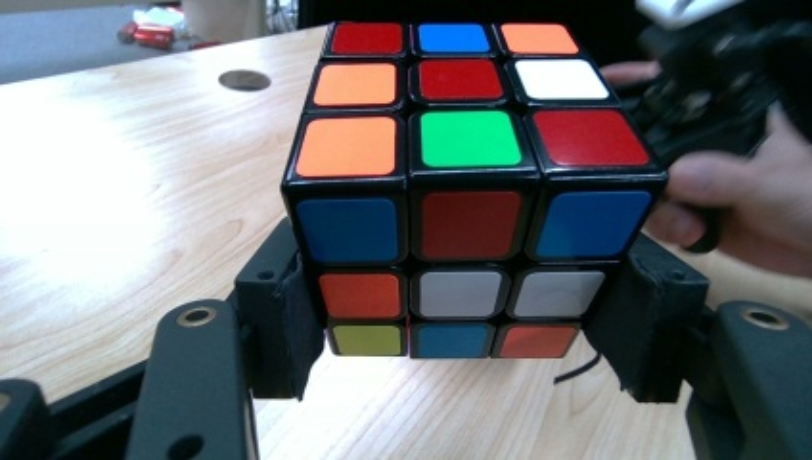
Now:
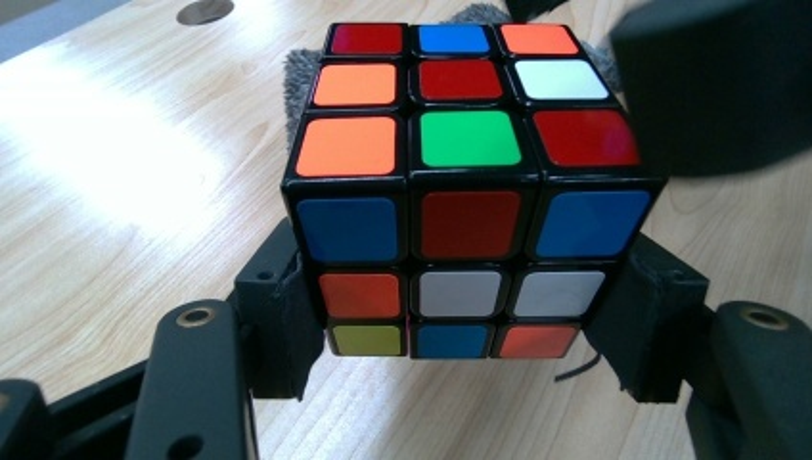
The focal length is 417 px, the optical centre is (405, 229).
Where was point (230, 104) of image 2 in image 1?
[266, 166]
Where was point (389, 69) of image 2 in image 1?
moved
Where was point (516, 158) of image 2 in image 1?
moved
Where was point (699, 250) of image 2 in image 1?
hidden
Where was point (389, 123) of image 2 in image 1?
moved
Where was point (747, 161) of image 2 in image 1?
moved
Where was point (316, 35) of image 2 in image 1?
hidden
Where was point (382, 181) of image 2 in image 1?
moved
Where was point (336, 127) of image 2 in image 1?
moved
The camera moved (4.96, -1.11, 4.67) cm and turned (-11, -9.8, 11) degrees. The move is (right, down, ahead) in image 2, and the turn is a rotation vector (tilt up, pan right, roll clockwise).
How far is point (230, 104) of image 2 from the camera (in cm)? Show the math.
Same point in image 1: (266, 166)
Lens distortion: small
Corrected for the turn = (266, 166) rotated by (11, 9.8, -11) degrees = (320, 107)
Parallax in x = 320 - 230 = 90 px
Pixels from centre = 320 - 405 = -85 px
Depth = (focal length * move right - pixels from centre * move ahead) / parallax = (417 * 4.96 - (-85) * 4.67) / 90 = (2068.32 - (-396.95)) / 90 = 2465.27 / 90 = 27.4 cm
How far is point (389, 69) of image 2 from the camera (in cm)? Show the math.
Same point in image 1: it moved, so can't triangulate
Depth ~ 7.6 cm
